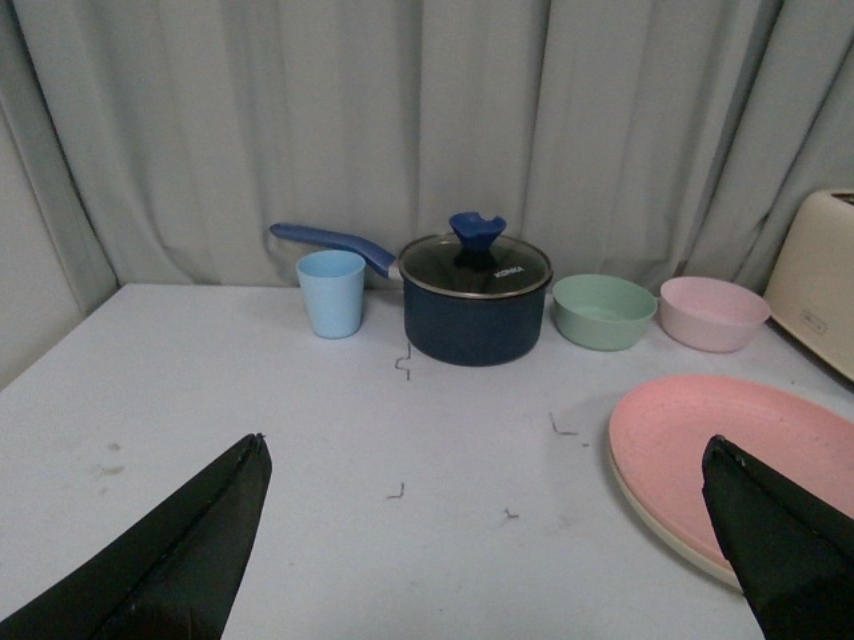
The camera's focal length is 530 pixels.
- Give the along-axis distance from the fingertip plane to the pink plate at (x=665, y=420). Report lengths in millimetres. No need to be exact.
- 294 millimetres
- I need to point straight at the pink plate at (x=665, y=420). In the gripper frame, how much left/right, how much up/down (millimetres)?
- 206 millimetres right, then 242 millimetres down
